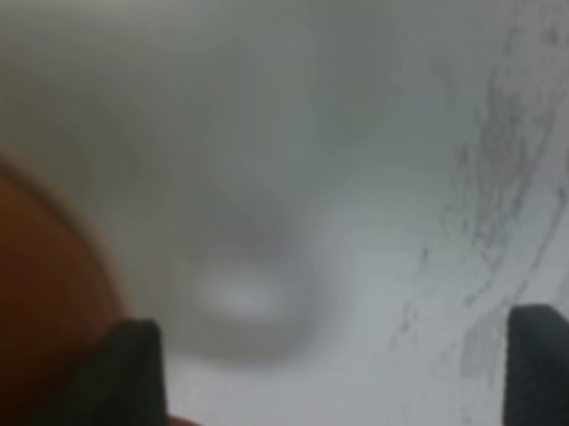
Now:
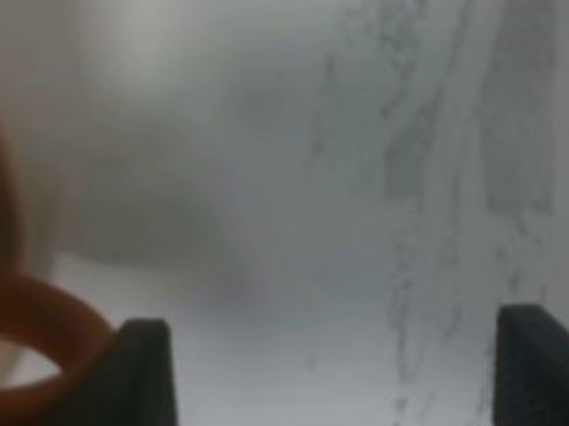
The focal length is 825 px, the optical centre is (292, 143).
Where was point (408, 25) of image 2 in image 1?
[503, 225]
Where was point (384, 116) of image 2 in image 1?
[469, 304]
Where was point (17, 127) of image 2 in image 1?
[133, 285]
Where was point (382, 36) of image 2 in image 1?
[478, 232]
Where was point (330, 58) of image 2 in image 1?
[427, 248]
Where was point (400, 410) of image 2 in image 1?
out of view
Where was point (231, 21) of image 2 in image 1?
[341, 205]
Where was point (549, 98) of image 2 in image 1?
out of view
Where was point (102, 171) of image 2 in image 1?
[206, 330]
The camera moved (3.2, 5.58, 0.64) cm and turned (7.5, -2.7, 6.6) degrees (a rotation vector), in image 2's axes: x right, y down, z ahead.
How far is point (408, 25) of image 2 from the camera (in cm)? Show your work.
In image 1: (503, 225)
Lens distortion: small
With the camera's turn undone = (503, 225) rotated by (-7.5, 2.7, -6.6) degrees = (564, 310)
Parallax in y = 310 - 25 = 285 px
Pixels from centre = 310 - 143 = 167 px
Depth = (focal length * move down - pixels from centre * move ahead) / parallax = (825 * 5.58 - 167 * 0.64) / 285 = (4603.5 - 106.88) / 285 = 4496.62 / 285 = 15.8 cm
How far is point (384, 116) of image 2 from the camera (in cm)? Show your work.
In image 1: (469, 304)
Lens distortion: small
With the camera's turn undone = (469, 304) rotated by (-7.5, 2.7, -6.6) degrees = (541, 397)
Parallax in y = 397 - 116 = 281 px
Pixels from centre = 397 - 143 = 254 px
Depth = (focal length * move down - pixels from centre * move ahead) / parallax = (825 * 5.58 - 254 * 0.64) / 281 = (4603.5 - 162.56) / 281 = 4440.94 / 281 = 15.8 cm
